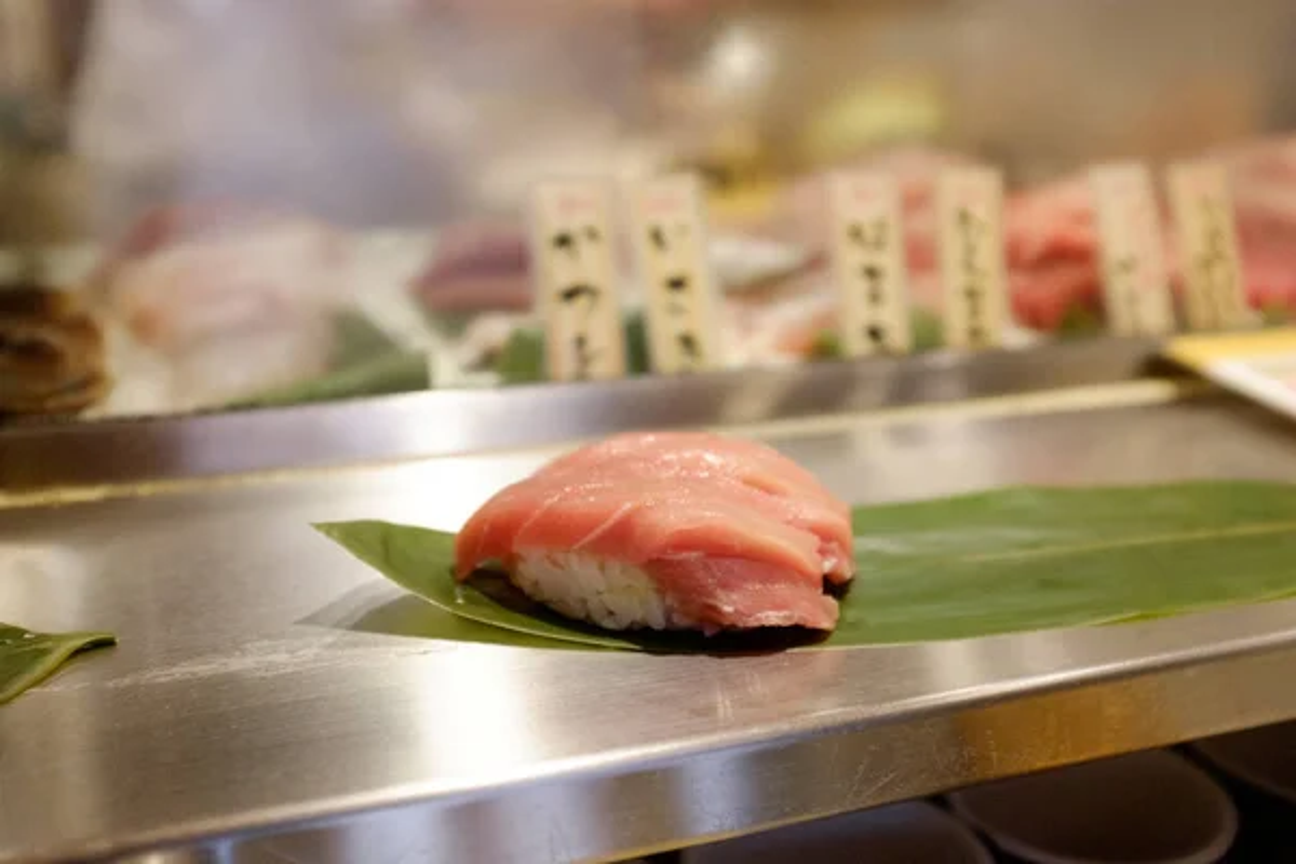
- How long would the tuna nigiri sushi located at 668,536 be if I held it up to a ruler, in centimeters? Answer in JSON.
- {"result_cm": 6.8}
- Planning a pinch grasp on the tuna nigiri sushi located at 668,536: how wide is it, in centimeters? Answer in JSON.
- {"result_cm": 3.4}
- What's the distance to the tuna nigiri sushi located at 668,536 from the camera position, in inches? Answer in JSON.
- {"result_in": 13.0}
